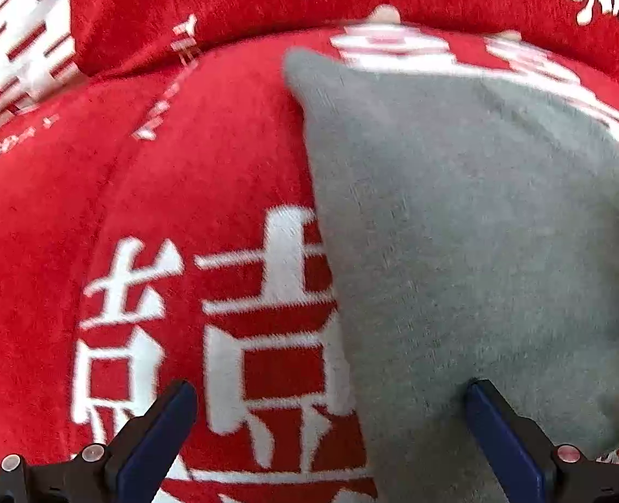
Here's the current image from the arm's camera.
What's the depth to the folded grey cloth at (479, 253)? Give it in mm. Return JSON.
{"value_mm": 120}
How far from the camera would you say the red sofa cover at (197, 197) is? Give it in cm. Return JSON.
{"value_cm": 20.3}
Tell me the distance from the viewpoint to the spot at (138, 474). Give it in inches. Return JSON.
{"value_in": 2.5}
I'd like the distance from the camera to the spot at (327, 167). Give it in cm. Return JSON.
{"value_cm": 15.6}
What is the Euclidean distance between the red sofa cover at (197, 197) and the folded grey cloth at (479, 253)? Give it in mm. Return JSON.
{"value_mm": 164}
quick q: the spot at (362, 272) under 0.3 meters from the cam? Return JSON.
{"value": true}
